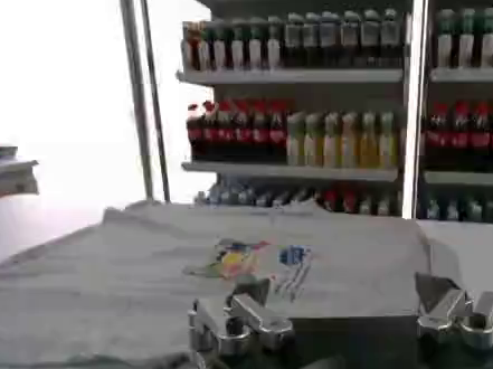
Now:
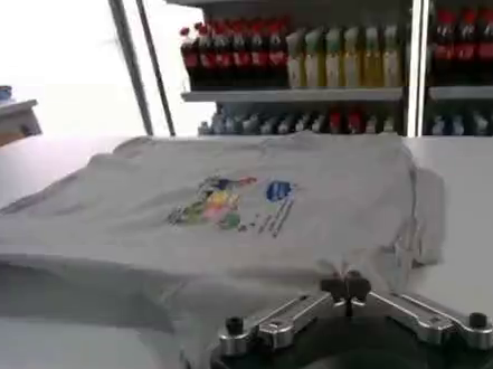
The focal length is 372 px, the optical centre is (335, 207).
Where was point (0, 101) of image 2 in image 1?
[2, 160]
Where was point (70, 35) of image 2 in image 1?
[89, 105]
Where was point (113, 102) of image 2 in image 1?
[118, 167]
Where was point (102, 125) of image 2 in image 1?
[104, 189]
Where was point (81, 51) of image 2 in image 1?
[96, 120]
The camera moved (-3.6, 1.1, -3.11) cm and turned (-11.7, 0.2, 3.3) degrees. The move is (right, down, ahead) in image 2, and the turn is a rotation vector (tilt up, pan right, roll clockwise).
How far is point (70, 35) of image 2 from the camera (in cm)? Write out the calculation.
In image 1: (89, 105)
Lens distortion: small
Without the rotation = (89, 105) rotated by (11.7, -0.2, -3.3) degrees = (60, 33)
Disparity in x = 60 - 70 = -10 px
Pixels from centre = 60 - 335 = -275 px
Depth = (focal length * move right - pixels from centre * move ahead) / disparity = (372 * (-3.6) - (-275) * (-3.11)) / (-10) = (-1339.2 - 855.25) / (-10) = -2194.45 / (-10) = 219.4 cm
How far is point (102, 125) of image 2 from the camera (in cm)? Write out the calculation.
In image 1: (104, 189)
Lens distortion: small
Without the rotation = (104, 189) rotated by (11.7, -0.2, -3.3) degrees = (93, 125)
Disparity in x = 93 - 102 = -9 px, too small to triangulate
Depth ≈ 242.9 cm
